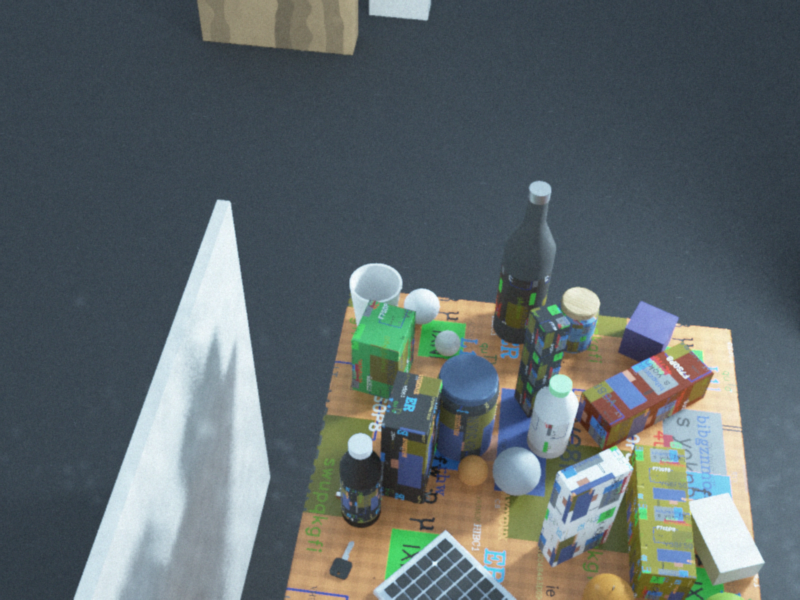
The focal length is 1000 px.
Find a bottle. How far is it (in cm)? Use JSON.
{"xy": [360, 483], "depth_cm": 128.4}
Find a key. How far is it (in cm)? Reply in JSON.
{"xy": [342, 564], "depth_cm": 133.5}
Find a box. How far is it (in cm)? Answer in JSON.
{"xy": [583, 505], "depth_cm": 123.4}
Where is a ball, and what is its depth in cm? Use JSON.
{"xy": [473, 470], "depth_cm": 139.2}
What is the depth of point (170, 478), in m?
1.40
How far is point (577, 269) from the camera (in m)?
2.61
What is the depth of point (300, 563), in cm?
133.8
